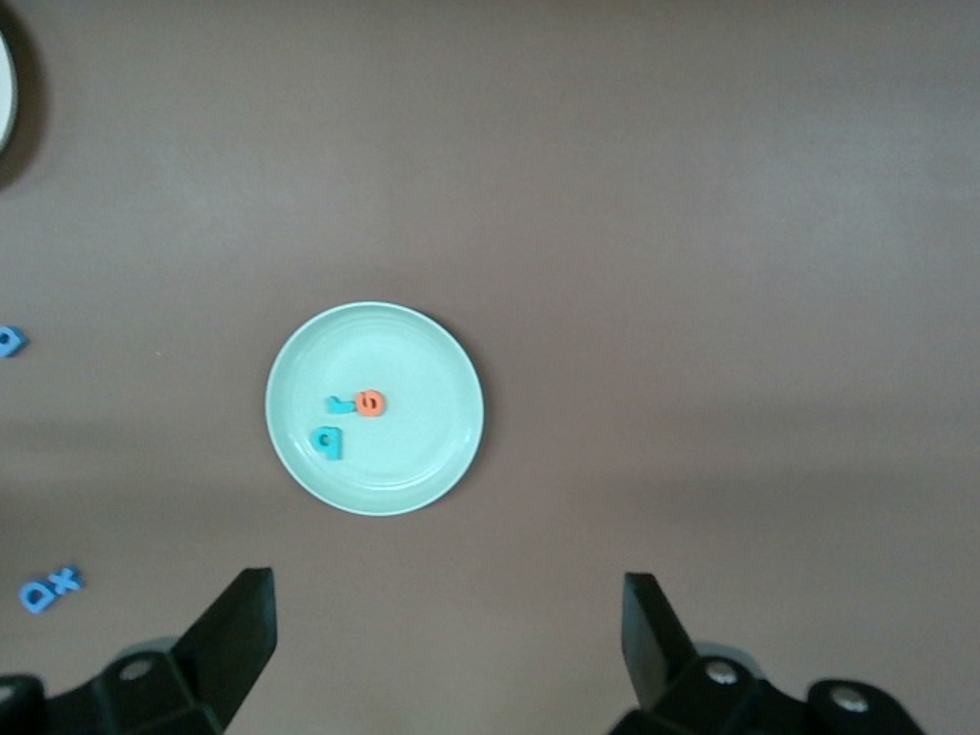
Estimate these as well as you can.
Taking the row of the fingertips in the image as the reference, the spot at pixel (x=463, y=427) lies above it.
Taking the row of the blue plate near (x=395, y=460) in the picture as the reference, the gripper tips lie below it.
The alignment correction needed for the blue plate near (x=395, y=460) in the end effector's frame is 7.9 centimetres left and 7.2 centimetres down.
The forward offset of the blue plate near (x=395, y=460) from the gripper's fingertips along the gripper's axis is 39.6 centimetres.
